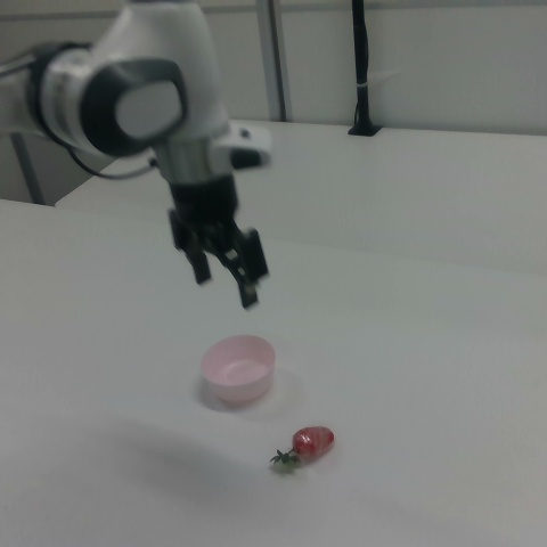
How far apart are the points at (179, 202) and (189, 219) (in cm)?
2.2
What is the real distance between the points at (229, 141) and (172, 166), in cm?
6.6
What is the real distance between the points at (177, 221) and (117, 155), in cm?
20.0
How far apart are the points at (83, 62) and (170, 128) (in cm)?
9.9
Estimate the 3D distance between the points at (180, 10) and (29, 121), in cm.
19.0
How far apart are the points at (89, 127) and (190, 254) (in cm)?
26.4
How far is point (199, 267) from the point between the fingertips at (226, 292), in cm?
4.9
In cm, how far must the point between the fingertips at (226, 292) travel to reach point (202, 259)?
5.4
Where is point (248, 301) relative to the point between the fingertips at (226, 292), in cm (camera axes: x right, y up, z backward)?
2.9, -0.9, 4.7
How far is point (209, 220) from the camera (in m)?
0.768
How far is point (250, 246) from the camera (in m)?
0.769
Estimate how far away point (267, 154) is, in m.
0.730
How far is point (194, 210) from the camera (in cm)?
76.2
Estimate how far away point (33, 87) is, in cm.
68.1
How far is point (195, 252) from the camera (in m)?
0.868
